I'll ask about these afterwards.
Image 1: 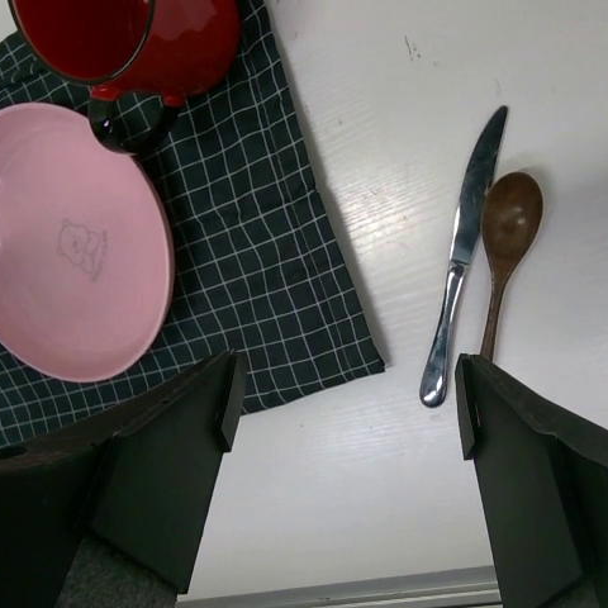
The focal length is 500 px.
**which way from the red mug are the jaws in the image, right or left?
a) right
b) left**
a) right

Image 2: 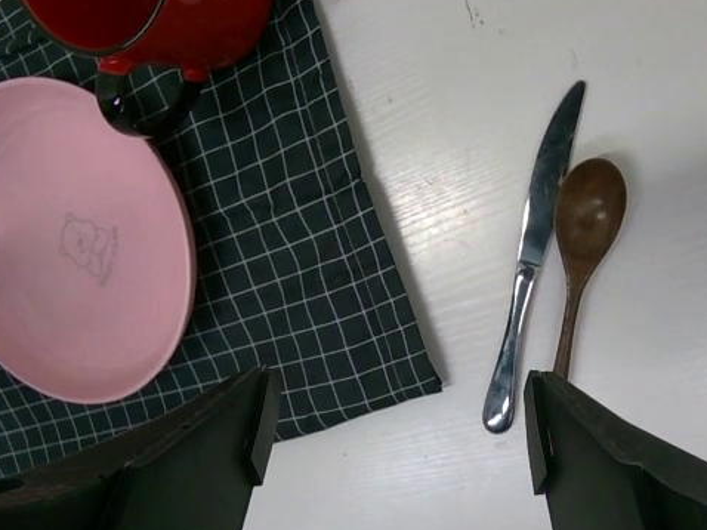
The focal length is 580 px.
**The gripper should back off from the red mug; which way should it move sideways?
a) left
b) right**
b) right

